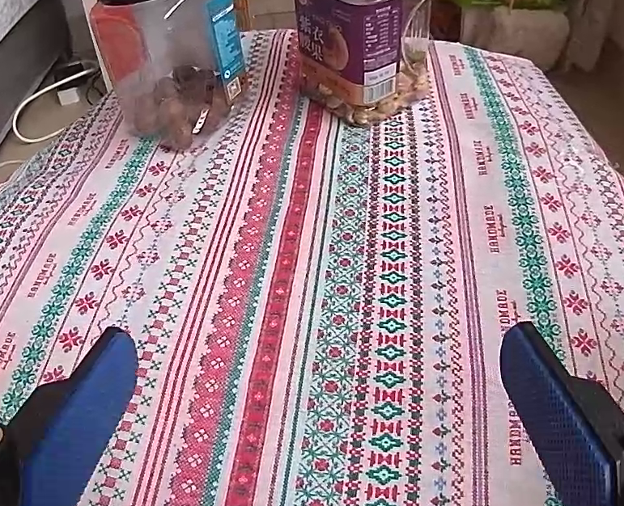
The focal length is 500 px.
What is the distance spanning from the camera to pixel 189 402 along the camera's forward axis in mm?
262

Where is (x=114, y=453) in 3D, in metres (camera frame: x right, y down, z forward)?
(-0.106, 0.111, 0.240)

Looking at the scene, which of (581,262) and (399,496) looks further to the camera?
(581,262)

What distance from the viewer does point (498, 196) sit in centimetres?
34.3

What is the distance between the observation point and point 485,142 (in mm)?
378

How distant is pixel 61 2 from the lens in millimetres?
1008

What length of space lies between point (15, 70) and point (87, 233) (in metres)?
0.764

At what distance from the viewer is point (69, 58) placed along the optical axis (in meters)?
1.067

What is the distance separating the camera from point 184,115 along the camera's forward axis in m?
0.399

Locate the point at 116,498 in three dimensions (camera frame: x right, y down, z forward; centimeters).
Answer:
(-10.1, 13.1, 22.4)

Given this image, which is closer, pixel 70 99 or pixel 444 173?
pixel 444 173

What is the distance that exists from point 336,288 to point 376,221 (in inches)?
2.53

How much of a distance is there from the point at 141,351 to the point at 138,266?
2.71 inches

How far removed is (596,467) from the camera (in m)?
0.067

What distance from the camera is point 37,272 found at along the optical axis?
1.075ft

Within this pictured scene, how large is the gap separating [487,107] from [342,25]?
152 mm

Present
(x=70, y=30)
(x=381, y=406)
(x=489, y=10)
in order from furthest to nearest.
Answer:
(x=70, y=30)
(x=489, y=10)
(x=381, y=406)

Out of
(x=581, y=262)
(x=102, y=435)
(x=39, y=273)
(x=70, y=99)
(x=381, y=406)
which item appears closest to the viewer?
(x=102, y=435)

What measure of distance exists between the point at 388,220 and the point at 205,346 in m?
0.152

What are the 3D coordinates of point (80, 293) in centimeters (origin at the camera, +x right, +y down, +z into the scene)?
(-15.7, 3.0, 31.4)

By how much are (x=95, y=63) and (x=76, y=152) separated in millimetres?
708

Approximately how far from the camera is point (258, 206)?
14.26 inches

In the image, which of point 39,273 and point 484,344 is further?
point 39,273
